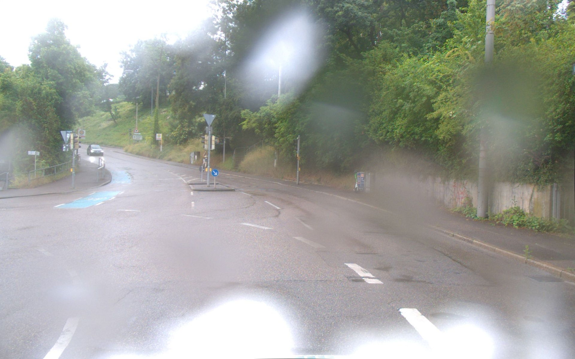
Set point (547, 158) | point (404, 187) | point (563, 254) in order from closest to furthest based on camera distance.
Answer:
1. point (563, 254)
2. point (547, 158)
3. point (404, 187)

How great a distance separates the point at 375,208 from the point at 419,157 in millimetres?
3420

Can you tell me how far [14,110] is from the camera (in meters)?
33.3

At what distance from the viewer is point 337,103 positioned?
25.0m

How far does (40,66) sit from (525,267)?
37733 mm

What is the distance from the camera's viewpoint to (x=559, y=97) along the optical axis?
36.9 feet

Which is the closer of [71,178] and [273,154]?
[71,178]

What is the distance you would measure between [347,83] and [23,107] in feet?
72.9

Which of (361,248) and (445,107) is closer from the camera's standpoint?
(361,248)

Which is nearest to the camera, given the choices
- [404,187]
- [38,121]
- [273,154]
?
[404,187]

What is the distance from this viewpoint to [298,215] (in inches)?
642

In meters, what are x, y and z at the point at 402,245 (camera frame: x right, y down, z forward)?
(2.38, 1.42, 10.44)

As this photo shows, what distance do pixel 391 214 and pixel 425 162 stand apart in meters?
4.24

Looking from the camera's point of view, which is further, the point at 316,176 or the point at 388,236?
the point at 316,176

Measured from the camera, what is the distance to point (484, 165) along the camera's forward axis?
600 inches

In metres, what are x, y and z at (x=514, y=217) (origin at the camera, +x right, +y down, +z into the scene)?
(6.27, 1.12, 13.66)

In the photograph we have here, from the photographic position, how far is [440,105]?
17.4 meters

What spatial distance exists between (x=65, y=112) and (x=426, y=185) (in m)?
29.7

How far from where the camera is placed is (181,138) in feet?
221

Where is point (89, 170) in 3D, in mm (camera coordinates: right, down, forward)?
(-17628, -471, 41980)

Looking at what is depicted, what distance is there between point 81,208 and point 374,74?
51.8 feet

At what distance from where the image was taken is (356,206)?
777 inches

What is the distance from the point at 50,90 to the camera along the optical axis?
112 feet
